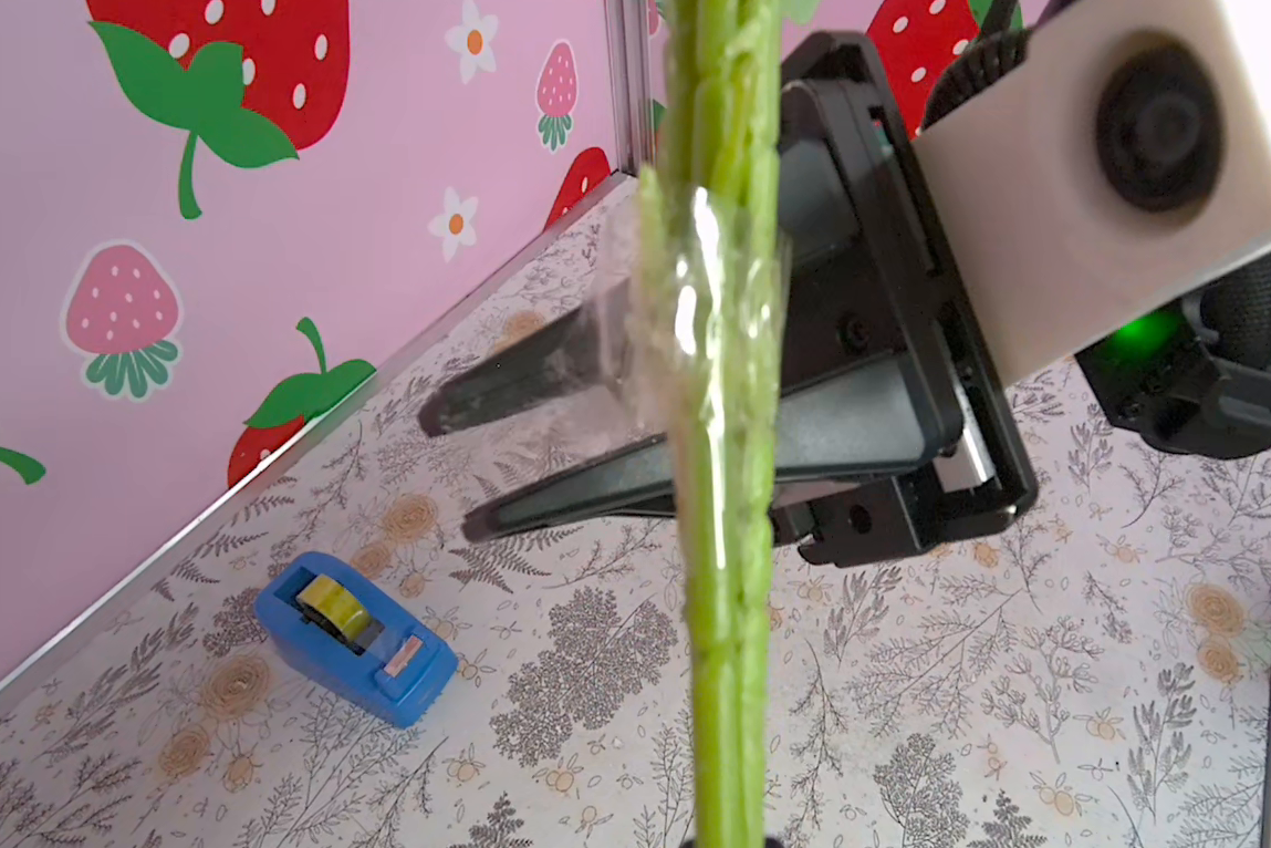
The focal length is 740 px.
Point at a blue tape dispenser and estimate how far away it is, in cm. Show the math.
Pixel: (347, 632)
Opposite edges: (275, 579), (432, 701)
Apparent size = √((432 − 275)² + (701 − 579)²) = 199 px
Physical size ≈ 12.7 cm
Distance from the camera = focal length × physical size ÷ apparent size = 740 × 12.7 ÷ 199 = 47.2 cm
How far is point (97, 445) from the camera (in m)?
0.46
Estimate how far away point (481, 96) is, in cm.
65.5
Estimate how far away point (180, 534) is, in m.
0.53
